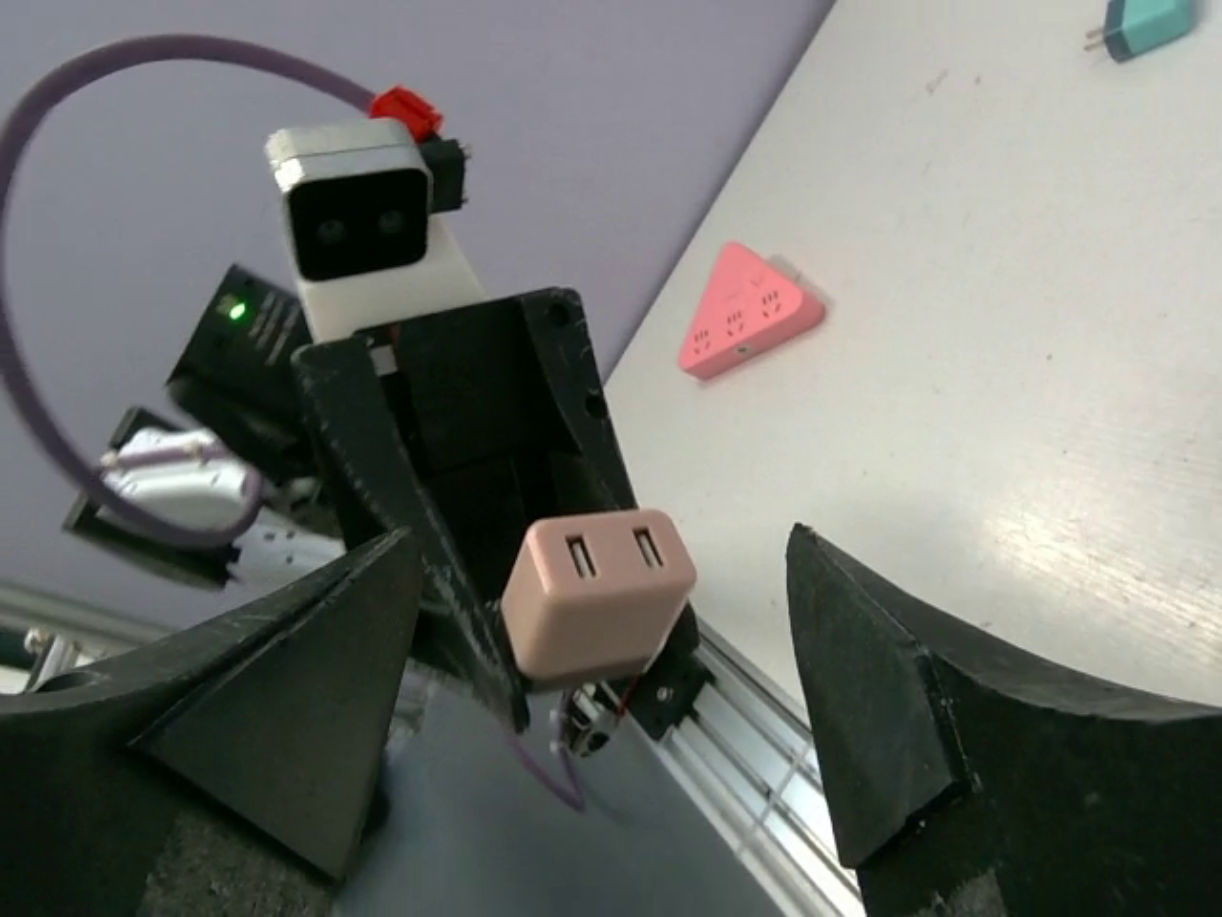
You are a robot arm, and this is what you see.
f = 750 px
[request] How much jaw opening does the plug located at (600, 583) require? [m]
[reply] Approximately 0.047 m
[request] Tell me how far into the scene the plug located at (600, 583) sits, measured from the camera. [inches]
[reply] Approximately 6.8 in
